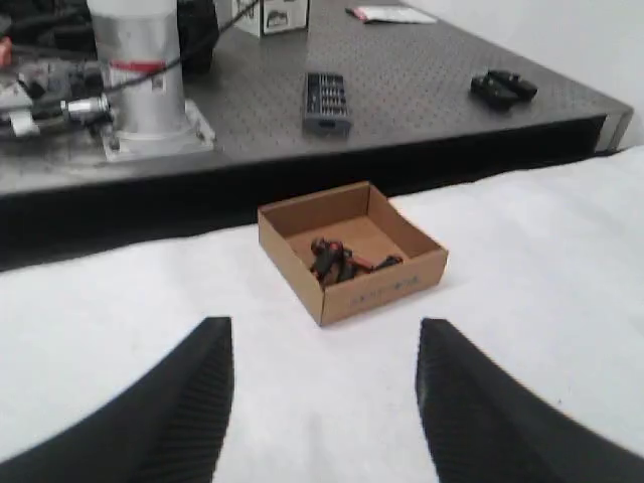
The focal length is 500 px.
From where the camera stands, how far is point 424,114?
0.794 m

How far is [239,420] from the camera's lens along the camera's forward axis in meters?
0.388

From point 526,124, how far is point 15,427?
2.490ft

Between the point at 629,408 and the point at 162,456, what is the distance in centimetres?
47.2

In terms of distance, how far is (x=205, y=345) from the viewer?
0.099 metres

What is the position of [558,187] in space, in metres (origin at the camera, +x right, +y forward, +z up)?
(0.346, 0.734, 0.048)

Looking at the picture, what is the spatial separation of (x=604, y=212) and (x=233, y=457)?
0.582m

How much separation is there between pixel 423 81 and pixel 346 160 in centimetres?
34.6

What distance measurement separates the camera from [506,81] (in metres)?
0.900

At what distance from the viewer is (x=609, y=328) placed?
0.502 metres

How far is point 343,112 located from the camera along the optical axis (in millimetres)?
726

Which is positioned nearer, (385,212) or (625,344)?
(625,344)

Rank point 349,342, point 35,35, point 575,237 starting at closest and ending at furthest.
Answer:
point 349,342
point 575,237
point 35,35

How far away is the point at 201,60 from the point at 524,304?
65.1cm

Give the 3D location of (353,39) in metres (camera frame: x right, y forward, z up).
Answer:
(0.070, 1.132, 0.409)

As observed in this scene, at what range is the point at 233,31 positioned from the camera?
3.613 ft

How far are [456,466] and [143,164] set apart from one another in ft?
1.837

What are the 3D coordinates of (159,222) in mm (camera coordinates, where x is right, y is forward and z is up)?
(-199, 606, -3)

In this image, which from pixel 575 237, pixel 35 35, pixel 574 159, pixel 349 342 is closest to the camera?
pixel 349 342

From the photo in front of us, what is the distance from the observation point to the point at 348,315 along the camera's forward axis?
479 millimetres

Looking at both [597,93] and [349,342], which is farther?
[597,93]

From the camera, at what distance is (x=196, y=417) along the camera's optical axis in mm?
90

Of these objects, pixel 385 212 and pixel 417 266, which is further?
pixel 385 212
